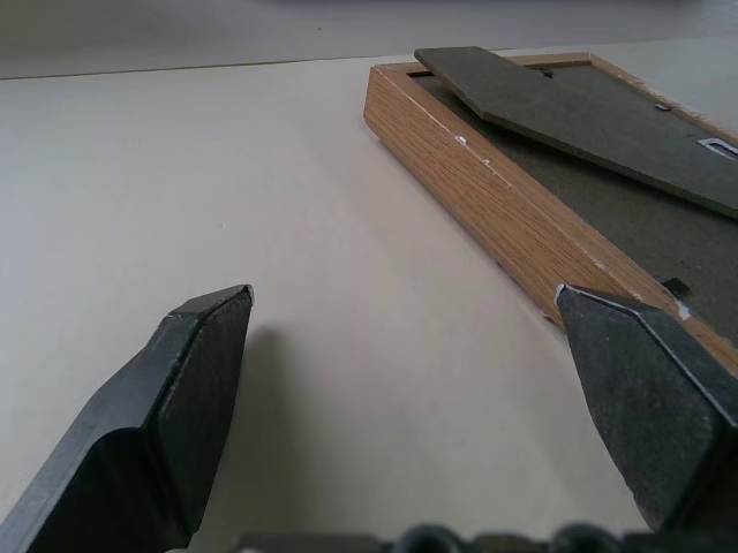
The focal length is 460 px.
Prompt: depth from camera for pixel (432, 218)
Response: approx. 144 mm

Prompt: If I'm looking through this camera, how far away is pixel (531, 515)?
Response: approx. 86 mm

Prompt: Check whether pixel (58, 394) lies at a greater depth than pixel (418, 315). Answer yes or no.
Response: no

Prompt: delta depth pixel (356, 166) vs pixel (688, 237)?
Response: approx. 39 mm

